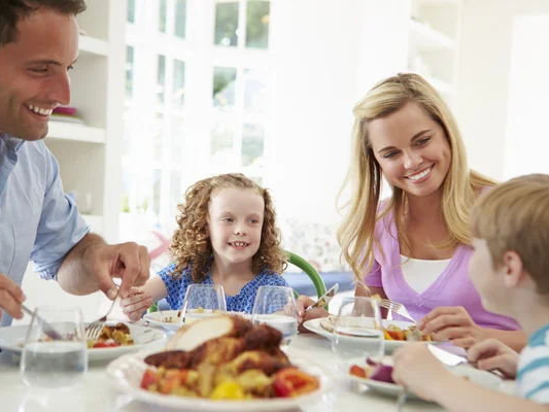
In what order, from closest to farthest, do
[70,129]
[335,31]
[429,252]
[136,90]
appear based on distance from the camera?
[429,252] → [70,129] → [136,90] → [335,31]

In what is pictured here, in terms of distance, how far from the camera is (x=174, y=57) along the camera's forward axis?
5.59 meters

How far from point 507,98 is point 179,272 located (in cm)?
561

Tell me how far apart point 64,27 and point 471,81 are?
6.28m

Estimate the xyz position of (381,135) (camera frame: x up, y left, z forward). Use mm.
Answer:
(218, -331, 2033)

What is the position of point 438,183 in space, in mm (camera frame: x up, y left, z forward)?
(68, -501, 2012)

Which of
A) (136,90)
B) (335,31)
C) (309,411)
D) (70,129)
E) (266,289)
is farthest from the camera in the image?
(335,31)

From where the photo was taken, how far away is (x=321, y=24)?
243 inches

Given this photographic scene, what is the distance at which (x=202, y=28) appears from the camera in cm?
581

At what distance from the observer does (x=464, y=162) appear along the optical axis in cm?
205

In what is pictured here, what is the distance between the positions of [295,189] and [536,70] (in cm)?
298

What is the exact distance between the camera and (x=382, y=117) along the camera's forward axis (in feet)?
6.66

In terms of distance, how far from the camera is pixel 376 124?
2052 mm

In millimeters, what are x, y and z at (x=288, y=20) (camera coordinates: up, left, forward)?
(1761, -137, 6227)

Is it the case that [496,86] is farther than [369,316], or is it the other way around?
[496,86]

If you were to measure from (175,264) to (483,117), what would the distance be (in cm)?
554

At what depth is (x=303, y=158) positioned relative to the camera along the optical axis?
6353 millimetres

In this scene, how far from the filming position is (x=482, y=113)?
708cm

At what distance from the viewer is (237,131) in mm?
6237

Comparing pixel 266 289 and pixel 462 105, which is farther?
pixel 462 105

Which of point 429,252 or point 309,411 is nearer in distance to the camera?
point 309,411

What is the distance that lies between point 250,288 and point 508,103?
5578 mm

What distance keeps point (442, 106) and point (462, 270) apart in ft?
1.66
